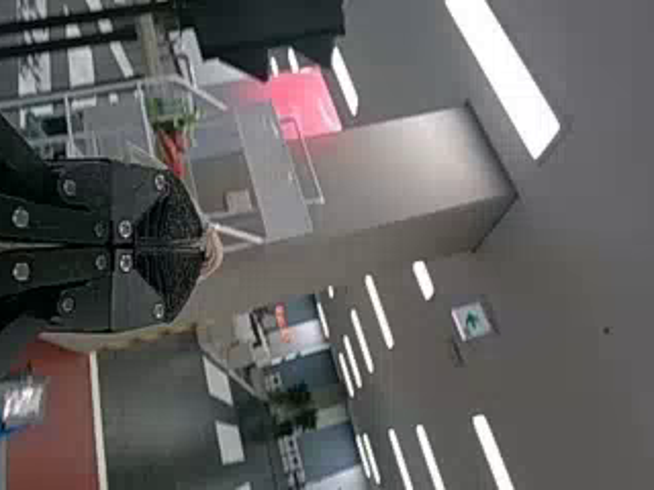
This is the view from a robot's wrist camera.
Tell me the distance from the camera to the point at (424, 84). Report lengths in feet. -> 11.1 ft
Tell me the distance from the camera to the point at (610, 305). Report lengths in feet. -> 6.6 ft
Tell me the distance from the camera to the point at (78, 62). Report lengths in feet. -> 14.7 ft
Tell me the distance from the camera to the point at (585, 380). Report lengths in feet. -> 7.7 ft
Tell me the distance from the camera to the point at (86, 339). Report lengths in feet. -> 8.6 ft
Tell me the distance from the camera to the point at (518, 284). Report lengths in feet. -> 9.0 ft
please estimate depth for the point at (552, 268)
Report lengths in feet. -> 7.8 ft
